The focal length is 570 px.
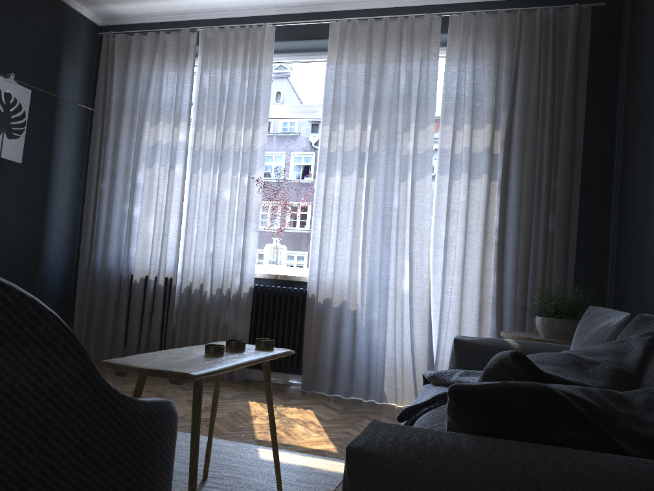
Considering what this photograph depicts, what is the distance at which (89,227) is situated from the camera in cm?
487

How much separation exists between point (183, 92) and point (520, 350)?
3.40 metres

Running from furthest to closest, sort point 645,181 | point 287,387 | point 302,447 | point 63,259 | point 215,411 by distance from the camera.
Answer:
1. point 63,259
2. point 287,387
3. point 645,181
4. point 302,447
5. point 215,411

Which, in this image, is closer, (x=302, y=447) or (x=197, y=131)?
(x=302, y=447)

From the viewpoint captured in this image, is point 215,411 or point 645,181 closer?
point 215,411

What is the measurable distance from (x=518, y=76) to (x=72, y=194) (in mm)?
3754

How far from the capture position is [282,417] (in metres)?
3.34

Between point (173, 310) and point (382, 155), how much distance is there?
2031 mm

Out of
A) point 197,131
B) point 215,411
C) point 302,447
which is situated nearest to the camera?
point 215,411

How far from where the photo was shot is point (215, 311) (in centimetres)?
444

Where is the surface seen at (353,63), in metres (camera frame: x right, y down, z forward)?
(0.19, -1.34, 4.26)

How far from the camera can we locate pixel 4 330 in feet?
2.67

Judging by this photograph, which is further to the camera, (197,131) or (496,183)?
(197,131)

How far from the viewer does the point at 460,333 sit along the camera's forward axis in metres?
3.88

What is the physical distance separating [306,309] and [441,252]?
107cm

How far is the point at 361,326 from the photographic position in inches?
160

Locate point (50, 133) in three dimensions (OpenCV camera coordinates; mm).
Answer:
(-2269, -917, 4742)

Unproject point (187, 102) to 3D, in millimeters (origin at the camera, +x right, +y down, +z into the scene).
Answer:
(-1143, -1169, 4725)

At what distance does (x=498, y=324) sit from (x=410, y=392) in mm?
760

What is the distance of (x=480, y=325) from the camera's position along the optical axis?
3855 millimetres

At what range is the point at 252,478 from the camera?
2291mm

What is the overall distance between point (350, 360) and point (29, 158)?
297 centimetres

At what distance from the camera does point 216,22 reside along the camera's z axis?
16.0 feet
